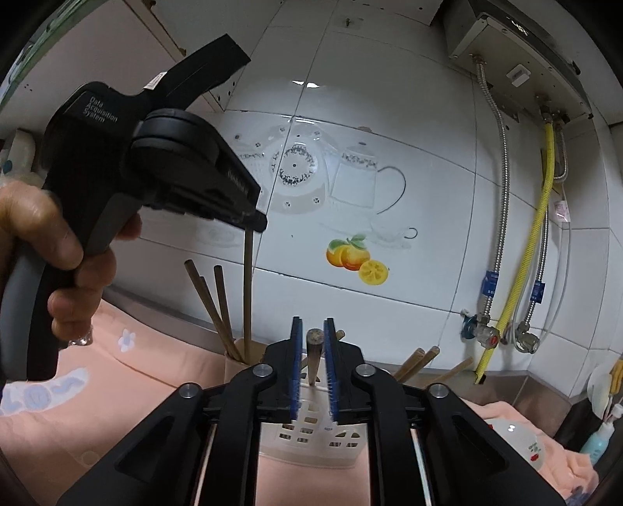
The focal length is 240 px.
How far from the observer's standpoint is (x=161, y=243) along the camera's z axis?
35.6cm

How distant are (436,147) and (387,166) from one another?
0.345 ft

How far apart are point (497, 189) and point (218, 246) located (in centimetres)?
51.0

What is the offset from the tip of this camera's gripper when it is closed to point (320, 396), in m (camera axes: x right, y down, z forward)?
(0.009, 0.100, 0.092)

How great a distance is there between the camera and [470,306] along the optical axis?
1.158 ft

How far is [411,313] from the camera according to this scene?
0.357 m

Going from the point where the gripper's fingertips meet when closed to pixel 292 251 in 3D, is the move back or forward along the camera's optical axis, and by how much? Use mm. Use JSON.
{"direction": "forward", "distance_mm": 223}

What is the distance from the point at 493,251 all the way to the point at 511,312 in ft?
0.403

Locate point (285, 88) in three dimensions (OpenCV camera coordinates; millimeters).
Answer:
(-42, -302, 328)

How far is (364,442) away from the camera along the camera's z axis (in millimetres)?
235

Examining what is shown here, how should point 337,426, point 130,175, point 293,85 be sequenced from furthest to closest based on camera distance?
point 293,85, point 337,426, point 130,175

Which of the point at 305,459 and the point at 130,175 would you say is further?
the point at 305,459

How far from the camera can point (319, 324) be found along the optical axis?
361 millimetres

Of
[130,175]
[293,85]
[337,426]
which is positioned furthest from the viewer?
[293,85]

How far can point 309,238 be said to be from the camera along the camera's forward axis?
1.149 ft

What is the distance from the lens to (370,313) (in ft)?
1.175

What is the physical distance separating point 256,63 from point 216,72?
36.7 cm

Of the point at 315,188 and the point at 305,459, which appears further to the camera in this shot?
the point at 315,188

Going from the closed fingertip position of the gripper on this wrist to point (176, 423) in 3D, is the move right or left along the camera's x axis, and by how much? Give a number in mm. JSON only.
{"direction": "left", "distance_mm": 37}

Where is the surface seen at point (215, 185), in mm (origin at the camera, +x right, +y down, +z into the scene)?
(-46, -38, 105)

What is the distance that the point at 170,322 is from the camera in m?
0.339

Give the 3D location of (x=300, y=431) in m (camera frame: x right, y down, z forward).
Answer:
(-0.011, 0.194, 0.230)

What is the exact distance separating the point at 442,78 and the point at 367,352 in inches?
21.59

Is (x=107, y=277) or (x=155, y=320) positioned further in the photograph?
(x=155, y=320)

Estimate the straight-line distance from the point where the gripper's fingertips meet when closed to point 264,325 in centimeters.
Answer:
25.2

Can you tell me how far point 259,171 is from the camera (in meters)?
0.343

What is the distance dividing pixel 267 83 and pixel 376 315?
17.15 inches
